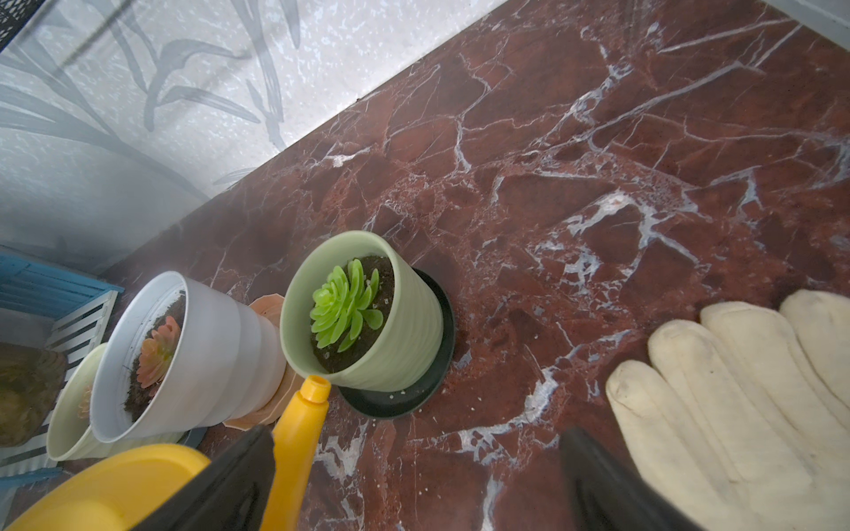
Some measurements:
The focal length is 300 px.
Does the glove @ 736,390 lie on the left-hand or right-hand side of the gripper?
right

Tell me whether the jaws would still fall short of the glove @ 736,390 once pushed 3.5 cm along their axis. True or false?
true

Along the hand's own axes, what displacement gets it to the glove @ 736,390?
right by 17.9 cm, down by 4.4 cm, forward by 5.9 cm

